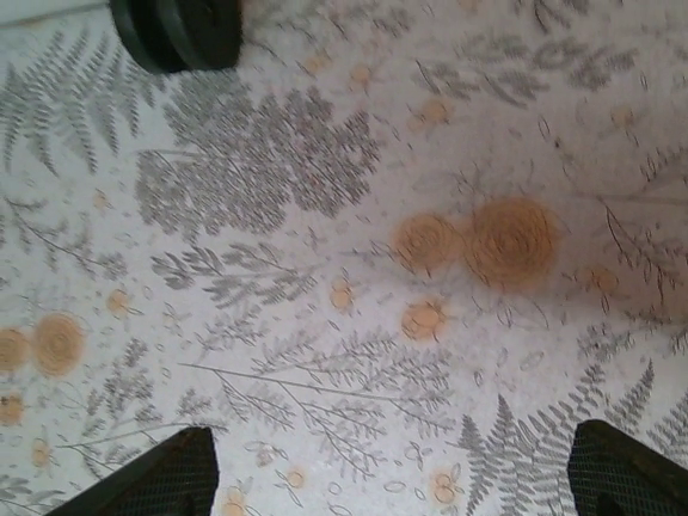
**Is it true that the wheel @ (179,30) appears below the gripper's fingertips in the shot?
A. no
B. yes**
A

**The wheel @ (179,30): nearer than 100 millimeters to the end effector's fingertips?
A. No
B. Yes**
A

